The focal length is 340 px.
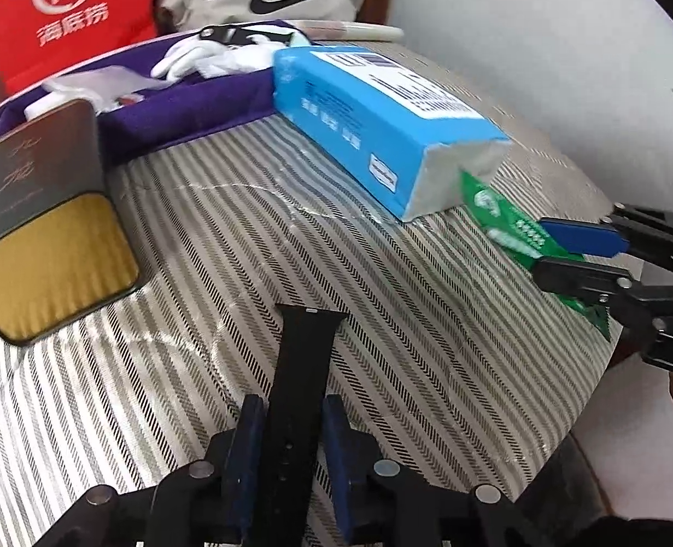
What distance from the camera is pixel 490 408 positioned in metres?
0.138

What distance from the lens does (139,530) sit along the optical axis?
2.01 inches

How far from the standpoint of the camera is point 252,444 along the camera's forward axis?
85 mm

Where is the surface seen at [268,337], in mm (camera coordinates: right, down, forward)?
(-29, 27, 139)

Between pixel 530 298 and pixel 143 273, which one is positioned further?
pixel 530 298

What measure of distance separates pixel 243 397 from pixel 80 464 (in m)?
0.076

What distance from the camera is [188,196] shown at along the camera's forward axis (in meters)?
0.183

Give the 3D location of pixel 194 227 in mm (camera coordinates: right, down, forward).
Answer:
(-75, -26, 168)

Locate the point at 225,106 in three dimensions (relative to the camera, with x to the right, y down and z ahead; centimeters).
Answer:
(-7.8, -12.8, 22.1)

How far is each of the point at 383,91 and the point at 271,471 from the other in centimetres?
19.9

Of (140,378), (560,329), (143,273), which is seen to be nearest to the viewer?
(140,378)

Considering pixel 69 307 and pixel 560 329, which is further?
pixel 560 329

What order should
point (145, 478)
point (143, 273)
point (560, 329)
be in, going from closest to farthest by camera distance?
point (145, 478)
point (143, 273)
point (560, 329)

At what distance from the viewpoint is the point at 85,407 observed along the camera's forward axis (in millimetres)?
102

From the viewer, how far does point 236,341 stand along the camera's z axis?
5.31 inches

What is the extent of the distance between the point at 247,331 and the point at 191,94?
0.176 m

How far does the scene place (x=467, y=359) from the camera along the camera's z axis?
15.2 centimetres

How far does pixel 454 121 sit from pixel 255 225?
0.127 m

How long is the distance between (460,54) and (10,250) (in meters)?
0.760

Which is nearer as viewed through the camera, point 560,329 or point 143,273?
point 143,273

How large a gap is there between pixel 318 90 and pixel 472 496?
0.222m

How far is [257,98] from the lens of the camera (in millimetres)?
234

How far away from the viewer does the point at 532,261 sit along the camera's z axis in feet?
0.488
